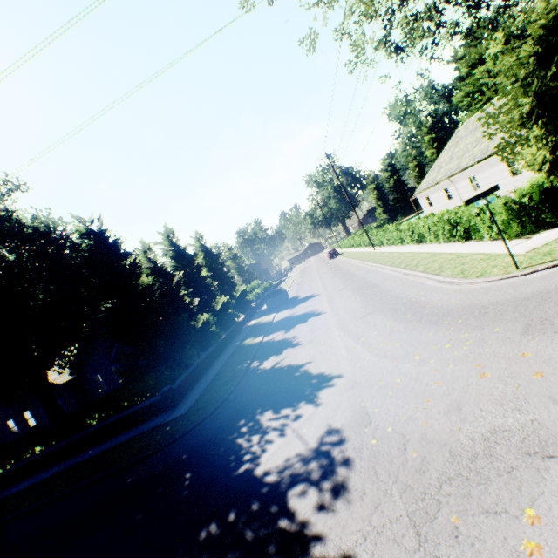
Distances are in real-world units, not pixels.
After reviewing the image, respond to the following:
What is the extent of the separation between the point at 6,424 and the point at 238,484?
32.5m

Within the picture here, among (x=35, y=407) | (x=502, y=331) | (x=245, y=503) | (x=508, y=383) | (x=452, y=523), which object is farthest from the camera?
(x=35, y=407)

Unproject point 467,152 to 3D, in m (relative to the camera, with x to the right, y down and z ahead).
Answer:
(18.12, -12.18, 26.78)

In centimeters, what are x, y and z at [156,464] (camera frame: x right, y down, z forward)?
(-353, 533, 803)

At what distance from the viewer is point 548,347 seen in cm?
479

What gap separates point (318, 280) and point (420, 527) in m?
28.2

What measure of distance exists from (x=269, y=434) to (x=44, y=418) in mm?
27264

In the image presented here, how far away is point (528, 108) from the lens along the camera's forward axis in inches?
286

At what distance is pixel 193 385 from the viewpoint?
552 inches

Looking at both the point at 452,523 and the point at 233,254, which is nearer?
the point at 452,523

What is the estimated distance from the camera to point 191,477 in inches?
256

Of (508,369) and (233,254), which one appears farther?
(233,254)

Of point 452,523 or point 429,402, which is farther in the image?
point 429,402

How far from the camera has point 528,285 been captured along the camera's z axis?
7090 mm

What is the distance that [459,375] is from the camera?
5.23 meters

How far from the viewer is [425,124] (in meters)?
59.8

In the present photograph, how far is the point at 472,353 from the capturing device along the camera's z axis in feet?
18.6

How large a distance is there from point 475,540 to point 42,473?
17296 millimetres

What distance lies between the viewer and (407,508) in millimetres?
3463

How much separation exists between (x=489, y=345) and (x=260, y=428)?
5483 millimetres

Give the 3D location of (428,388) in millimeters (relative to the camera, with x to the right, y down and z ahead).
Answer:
(2856, 2090, 5328)

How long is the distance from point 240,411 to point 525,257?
10.0 metres

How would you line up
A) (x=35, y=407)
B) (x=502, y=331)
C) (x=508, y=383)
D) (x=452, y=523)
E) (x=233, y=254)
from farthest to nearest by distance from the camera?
(x=233, y=254), (x=35, y=407), (x=502, y=331), (x=508, y=383), (x=452, y=523)
